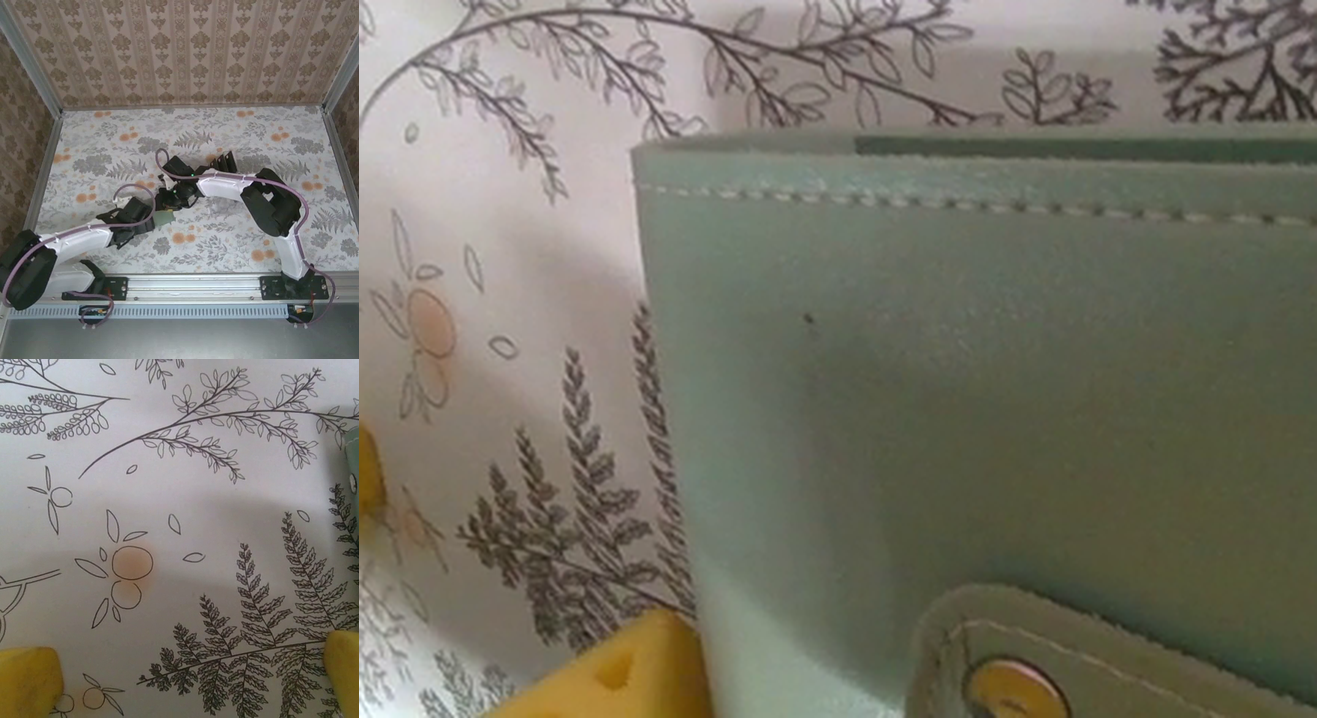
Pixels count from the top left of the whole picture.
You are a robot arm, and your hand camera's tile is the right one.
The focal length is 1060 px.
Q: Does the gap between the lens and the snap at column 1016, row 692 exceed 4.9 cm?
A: yes
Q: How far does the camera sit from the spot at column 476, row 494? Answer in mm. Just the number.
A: 174
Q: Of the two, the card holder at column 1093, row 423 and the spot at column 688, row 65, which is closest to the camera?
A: card holder at column 1093, row 423
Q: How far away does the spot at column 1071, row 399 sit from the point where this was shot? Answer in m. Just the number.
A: 0.079
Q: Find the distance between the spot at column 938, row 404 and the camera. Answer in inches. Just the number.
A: 3.4
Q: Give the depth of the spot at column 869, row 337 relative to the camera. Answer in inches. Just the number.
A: 3.5
